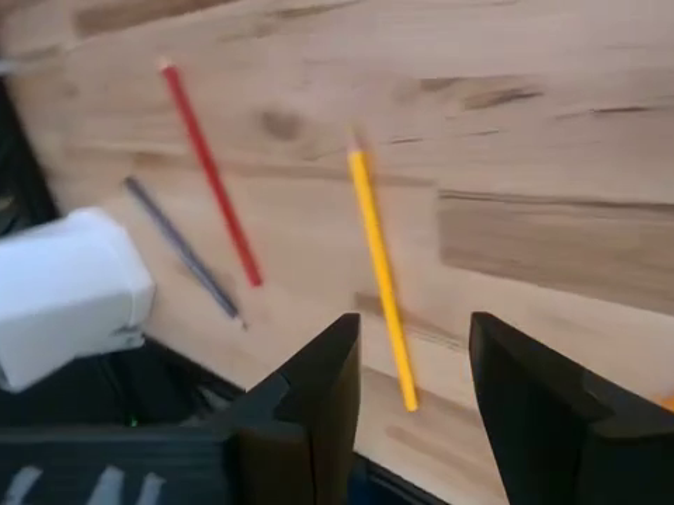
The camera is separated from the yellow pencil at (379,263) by 24.8 cm.
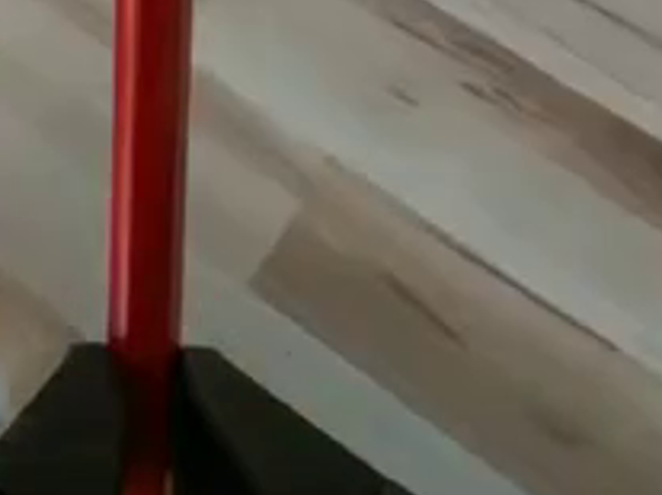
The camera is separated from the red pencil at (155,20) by 9.2 cm.
